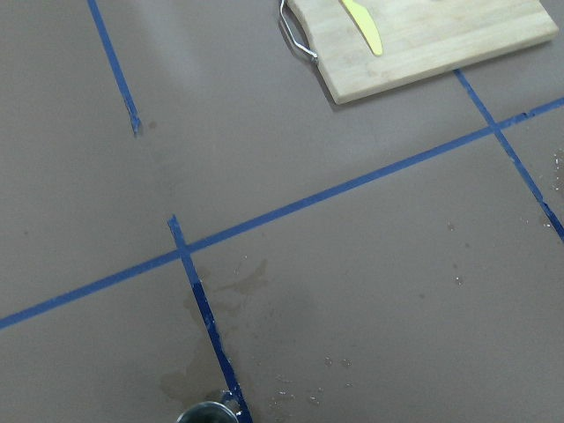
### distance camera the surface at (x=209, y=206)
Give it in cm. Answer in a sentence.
It's 44.9 cm away.

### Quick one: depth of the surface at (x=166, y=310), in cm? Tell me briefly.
About 41.1 cm from the camera.

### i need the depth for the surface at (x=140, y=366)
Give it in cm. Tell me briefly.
39.4 cm from the camera.

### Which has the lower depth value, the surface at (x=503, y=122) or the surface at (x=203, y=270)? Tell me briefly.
The surface at (x=203, y=270), it seems.

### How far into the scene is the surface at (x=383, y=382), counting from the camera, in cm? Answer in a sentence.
The depth is 40.4 cm.

